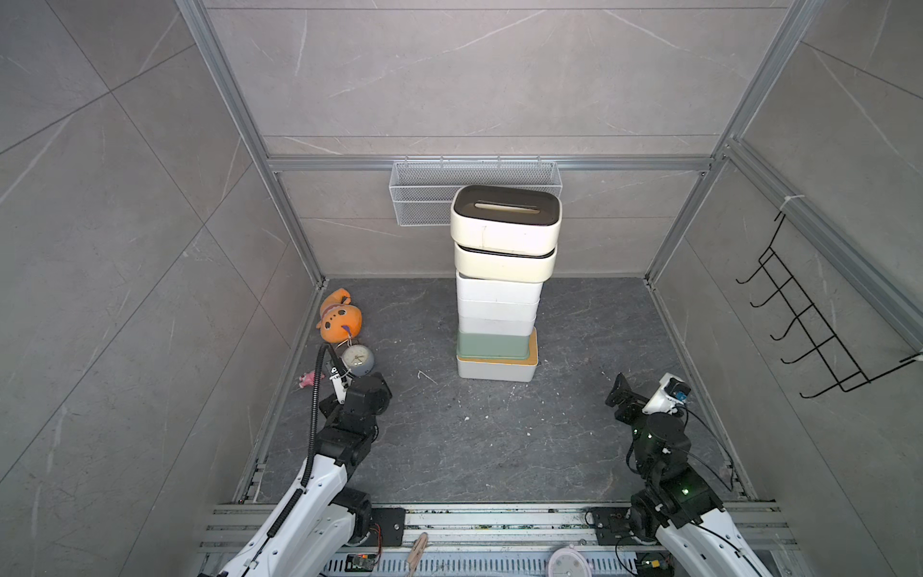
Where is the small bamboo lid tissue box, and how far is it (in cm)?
(468, 326), 82.9 cm
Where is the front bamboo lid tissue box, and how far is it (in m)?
(518, 310), 0.775 m
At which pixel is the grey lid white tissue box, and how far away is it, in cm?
(468, 288), 72.6 cm
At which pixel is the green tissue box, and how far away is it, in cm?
(470, 346), 89.4 cm
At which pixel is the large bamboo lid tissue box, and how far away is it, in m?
(492, 370), 0.921 m
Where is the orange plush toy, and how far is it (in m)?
(340, 319), 1.000 m
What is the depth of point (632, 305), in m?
1.163
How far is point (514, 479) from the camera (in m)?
0.818
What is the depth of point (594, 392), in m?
0.956
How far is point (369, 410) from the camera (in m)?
0.635
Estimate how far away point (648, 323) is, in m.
1.112
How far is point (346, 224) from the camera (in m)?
1.097
